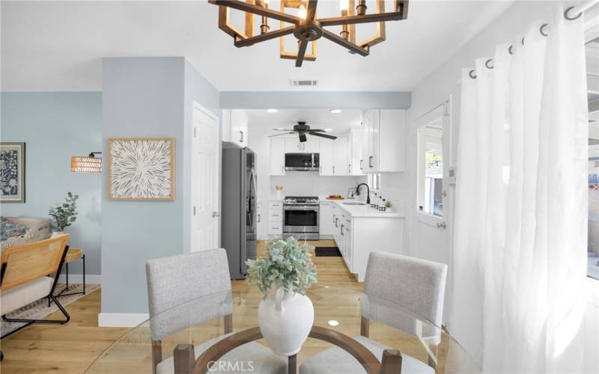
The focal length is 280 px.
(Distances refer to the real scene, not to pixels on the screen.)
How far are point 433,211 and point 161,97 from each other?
2.90 m

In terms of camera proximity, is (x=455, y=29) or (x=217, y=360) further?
(x=455, y=29)

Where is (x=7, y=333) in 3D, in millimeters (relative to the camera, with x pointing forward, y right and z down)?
(2383, -2492, 1248)

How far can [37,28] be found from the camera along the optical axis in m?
2.13

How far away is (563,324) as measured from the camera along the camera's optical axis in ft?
4.07

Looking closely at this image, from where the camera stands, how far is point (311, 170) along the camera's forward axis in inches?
256

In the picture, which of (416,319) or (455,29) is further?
(455,29)

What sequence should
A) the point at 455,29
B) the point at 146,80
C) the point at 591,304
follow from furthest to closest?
the point at 146,80 > the point at 455,29 > the point at 591,304

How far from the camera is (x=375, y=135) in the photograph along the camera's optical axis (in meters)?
3.94

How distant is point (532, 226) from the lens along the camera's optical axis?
1435mm

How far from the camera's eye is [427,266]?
1.48m

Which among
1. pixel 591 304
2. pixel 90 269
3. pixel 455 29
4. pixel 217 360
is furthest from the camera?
pixel 90 269

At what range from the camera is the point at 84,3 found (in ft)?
5.99

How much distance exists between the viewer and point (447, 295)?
2.50 meters

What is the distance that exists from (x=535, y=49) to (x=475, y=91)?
0.61m

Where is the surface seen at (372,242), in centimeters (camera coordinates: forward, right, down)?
(362, 95, 72)

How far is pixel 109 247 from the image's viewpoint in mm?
2576

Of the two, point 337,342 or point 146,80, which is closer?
point 337,342

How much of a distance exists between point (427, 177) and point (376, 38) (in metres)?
2.28

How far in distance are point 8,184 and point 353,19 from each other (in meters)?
4.66

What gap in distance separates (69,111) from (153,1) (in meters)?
2.65

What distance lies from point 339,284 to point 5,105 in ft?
15.8

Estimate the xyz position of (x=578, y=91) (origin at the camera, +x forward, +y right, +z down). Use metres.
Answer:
(1.23, 1.22, -0.42)
